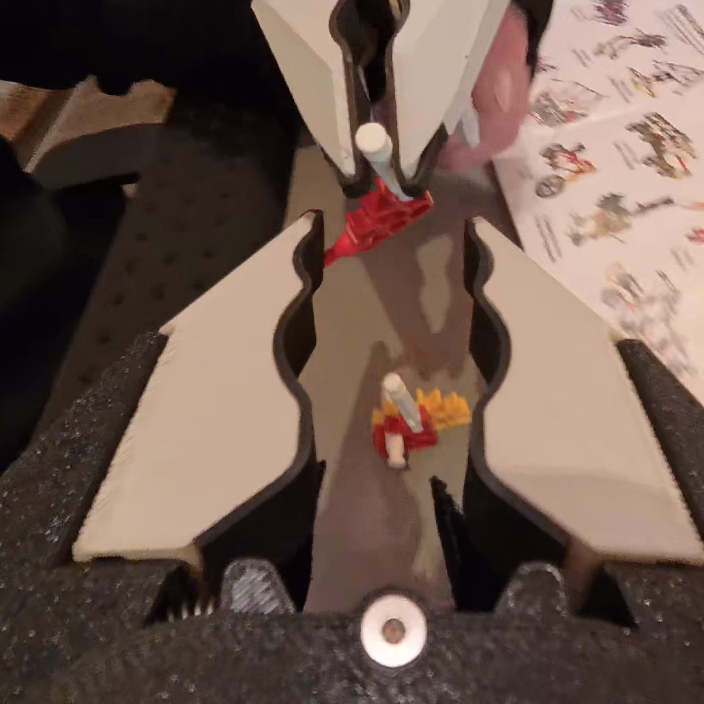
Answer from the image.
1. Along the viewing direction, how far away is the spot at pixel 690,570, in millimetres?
Approximately 61 mm.
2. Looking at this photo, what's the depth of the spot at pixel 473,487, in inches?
Approximately 3.0 in.
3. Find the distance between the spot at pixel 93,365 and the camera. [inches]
Approximately 10.7 in.
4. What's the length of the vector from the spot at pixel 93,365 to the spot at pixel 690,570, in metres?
Approximately 0.262 m.
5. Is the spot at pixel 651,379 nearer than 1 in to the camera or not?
No.
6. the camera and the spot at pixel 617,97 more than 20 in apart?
No.
